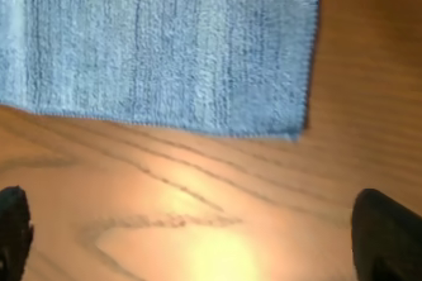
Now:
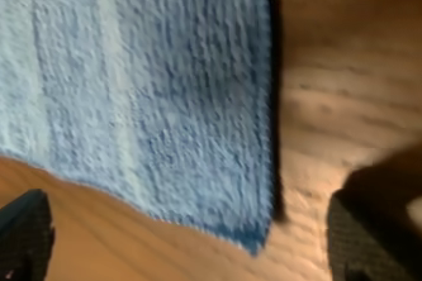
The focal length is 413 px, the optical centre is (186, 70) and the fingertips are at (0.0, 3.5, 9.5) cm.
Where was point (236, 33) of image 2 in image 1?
[299, 20]
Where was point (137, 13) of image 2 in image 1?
[242, 5]
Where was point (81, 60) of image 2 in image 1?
[173, 36]
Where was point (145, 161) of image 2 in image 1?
[224, 94]
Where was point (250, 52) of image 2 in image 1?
[305, 31]
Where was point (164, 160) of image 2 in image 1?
[237, 93]
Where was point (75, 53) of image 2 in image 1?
[168, 32]
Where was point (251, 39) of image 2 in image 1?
[307, 24]
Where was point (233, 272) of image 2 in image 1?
[270, 168]
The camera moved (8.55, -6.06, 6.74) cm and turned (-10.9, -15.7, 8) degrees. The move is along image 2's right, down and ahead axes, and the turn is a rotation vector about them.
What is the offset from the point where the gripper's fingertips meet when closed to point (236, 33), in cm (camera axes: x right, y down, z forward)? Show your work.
Match in image 1: (299, 20)
Lens distortion: small
With the camera's turn undone = (299, 20) rotated by (10.9, 15.7, -8) degrees = (428, -102)
Shift in x = 428 − 236 = 192 px
Pixels from centre = 428 − 186 = 242 px
Depth = (focal length × move right − pixels from centre × move ahead) ÷ shift = (413 × 8.55 − 242 × 6.74) ÷ 192 = (3531.15 − 1631.08) ÷ 192 = 1900.07 ÷ 192 = 9.9 cm
Right of the camera = (x − centre x) × depth ÷ focal length = (236 − 186) × 9.9 ÷ 413 = 1.2 cm
Down from the camera = (y − centre y) × depth ÷ focal length = (33 − 70) × 9.9 ÷ 413 = -0.9 cm
Offset = (right, down, depth) − fingertips = (1.2, -0.9, 9.9) − (0.0, 3.5, 9.5) = (1.2, -4.4, 0.4) cm
Would the fingertips close on that exact spot? no
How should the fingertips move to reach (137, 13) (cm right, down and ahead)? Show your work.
Match in image 1: (242, 5)
Lens distortion: small
With the camera's turn undone = (242, 5) rotated by (10.9, 15.7, -8) degrees = (354, -105)
Shift in x = 354 − 137 = 217 px
Pixels from centre = 354 − 186 = 168 px
Depth = (focal length × move right − pixels from centre × move ahead) ÷ shift = (413 × 8.55 − 168 × 6.74) ÷ 217 = (3531.15 − 1132.32) ÷ 217 = 2398.83 ÷ 217 = 11.1 cm
Right of the camera = (x − centre x) × depth ÷ focal length = (137 − 186) × 11.1 ÷ 413 = -1.3 cm
Down from the camera = (y − centre y) × depth ÷ focal length = (13 − 70) × 11.1 ÷ 413 = -1.5 cm
Offset = (right, down, depth) − fingertips = (-1.3, -1.5, 11.1) − (0.0, 3.5, 9.5) = (-1.3, -5.0, 1.6) cm
Would the fingertips close on that exact spot? no
